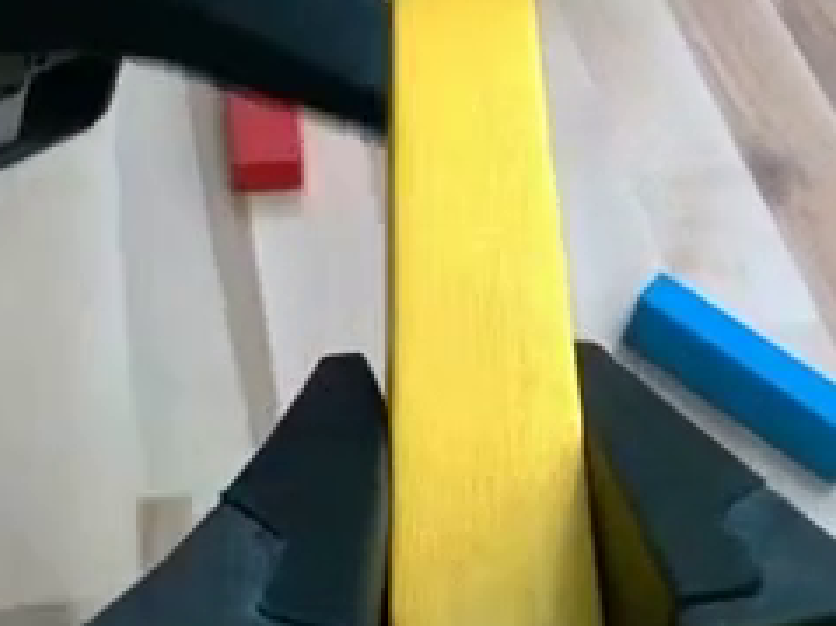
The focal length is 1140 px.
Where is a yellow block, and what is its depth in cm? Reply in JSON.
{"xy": [494, 589], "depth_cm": 7.6}
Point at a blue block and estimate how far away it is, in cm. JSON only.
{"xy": [690, 337], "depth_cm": 33.5}
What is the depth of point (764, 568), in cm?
6.6
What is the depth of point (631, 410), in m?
0.09
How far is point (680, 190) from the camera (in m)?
0.40
